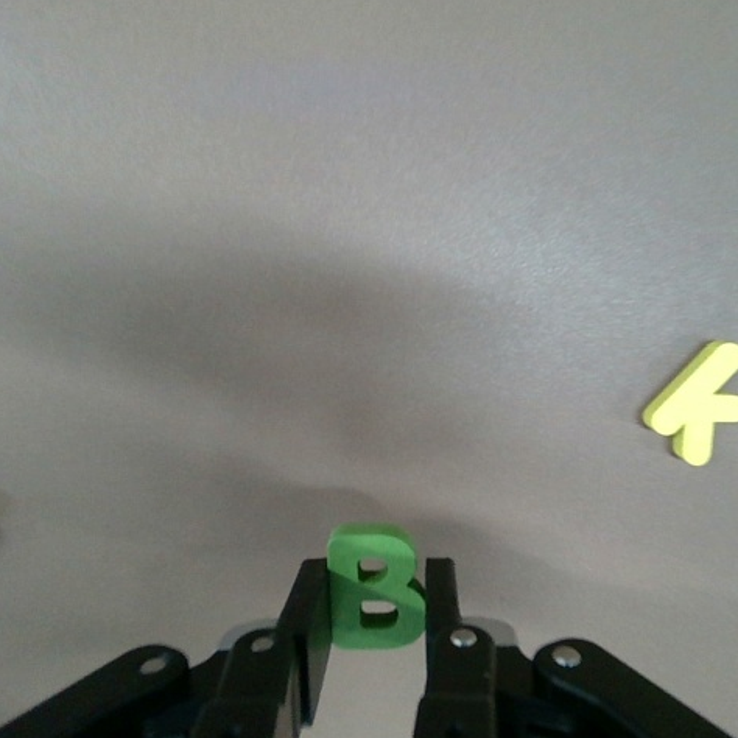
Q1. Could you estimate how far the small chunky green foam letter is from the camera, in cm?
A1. 14.8 cm.

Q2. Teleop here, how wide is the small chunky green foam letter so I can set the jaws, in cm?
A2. 2.2 cm.

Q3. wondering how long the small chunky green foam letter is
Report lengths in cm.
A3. 3.2 cm.

